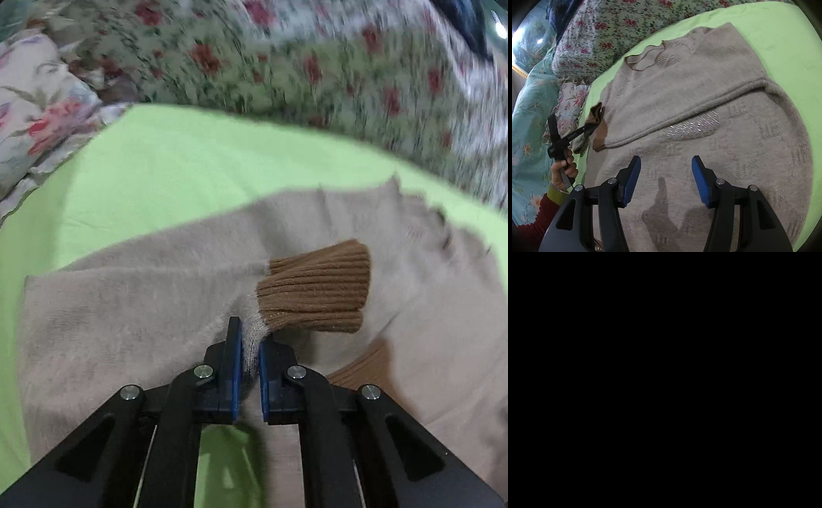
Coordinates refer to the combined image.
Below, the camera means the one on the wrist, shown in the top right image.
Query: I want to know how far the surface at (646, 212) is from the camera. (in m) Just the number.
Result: 0.14
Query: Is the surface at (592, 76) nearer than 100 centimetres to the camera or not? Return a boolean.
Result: True
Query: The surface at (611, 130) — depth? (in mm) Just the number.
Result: 274
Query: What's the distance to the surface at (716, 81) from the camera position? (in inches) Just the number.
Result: 6
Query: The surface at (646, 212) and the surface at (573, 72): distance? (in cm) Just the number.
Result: 74
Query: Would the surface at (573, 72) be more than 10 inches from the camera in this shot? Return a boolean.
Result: True
